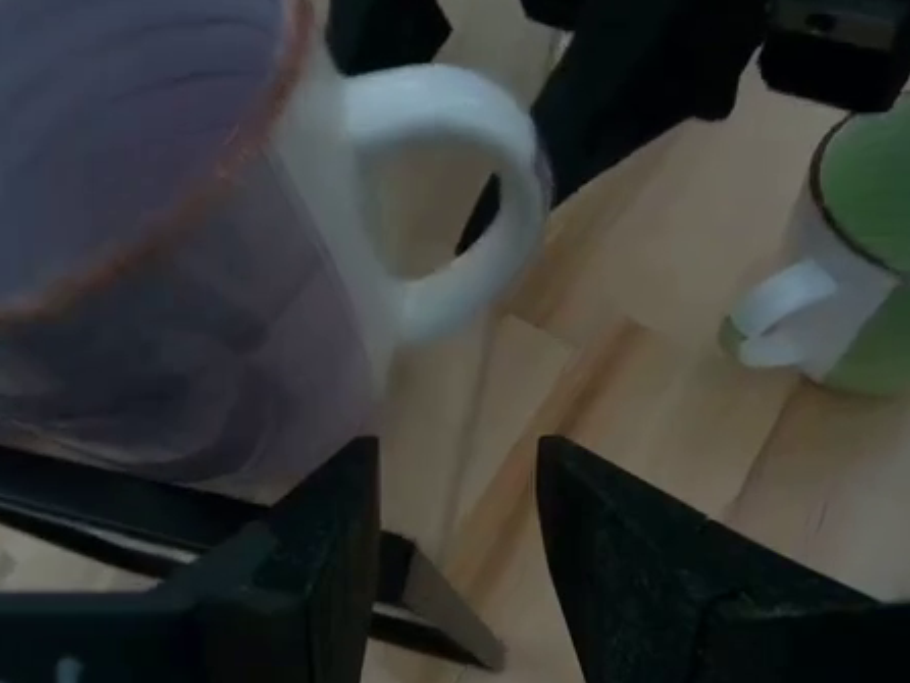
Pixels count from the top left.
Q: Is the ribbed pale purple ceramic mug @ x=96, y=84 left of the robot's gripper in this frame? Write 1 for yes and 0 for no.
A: 1
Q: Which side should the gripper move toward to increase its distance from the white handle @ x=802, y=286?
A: left
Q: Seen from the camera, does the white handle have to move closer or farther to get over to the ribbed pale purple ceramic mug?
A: closer
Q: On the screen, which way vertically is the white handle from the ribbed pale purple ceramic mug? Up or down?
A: down
